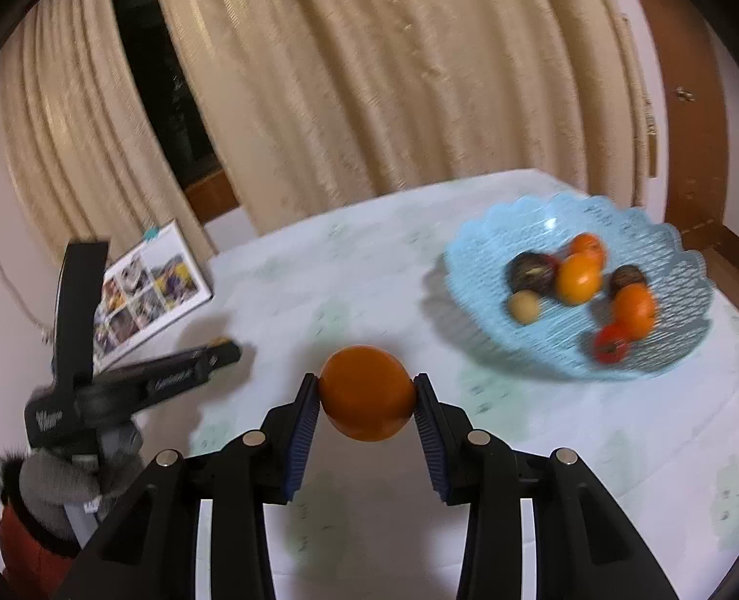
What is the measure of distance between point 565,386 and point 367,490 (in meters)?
0.137

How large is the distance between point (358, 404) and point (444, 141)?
2.104 feet

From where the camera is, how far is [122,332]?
1.242 feet

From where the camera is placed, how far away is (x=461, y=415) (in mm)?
89

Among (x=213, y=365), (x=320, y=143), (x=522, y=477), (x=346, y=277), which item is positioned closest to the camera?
(x=522, y=477)

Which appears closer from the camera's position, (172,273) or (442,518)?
(442,518)

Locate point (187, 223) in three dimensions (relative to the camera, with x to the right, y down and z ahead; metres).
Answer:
(-0.474, -0.202, 0.656)

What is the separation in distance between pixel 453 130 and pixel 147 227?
0.770 metres

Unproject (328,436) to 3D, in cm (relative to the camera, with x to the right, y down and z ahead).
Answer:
(-2.7, 9.1, 18.4)

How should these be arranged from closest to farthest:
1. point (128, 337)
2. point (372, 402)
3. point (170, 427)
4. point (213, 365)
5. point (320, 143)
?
point (372, 402), point (213, 365), point (170, 427), point (128, 337), point (320, 143)

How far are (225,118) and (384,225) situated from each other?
46.6 cm

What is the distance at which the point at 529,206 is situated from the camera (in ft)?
0.817

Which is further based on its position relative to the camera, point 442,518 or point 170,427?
point 170,427

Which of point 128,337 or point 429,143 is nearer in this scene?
point 128,337

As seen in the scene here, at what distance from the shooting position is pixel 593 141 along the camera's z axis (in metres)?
0.565

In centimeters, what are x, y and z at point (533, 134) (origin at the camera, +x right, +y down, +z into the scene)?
(40.6, -41.1, 57.4)

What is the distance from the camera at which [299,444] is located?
8.3 cm

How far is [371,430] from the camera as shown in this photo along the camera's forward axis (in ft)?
0.345

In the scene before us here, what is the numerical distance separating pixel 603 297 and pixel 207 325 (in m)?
0.446

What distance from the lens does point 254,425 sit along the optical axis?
0.681 ft

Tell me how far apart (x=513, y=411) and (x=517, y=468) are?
0.111 m

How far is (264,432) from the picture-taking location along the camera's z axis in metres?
0.079

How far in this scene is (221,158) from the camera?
53.5 centimetres
